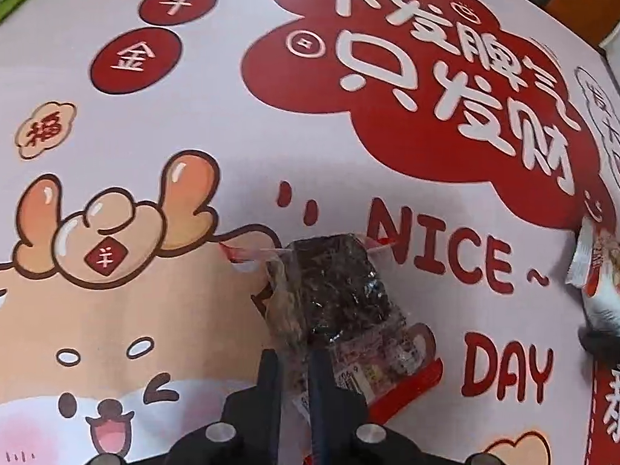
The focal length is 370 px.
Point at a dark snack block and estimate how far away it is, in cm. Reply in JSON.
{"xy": [337, 287], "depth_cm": 13.1}
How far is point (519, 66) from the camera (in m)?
0.260
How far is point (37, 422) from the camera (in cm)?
11.6
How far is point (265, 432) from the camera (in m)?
0.076
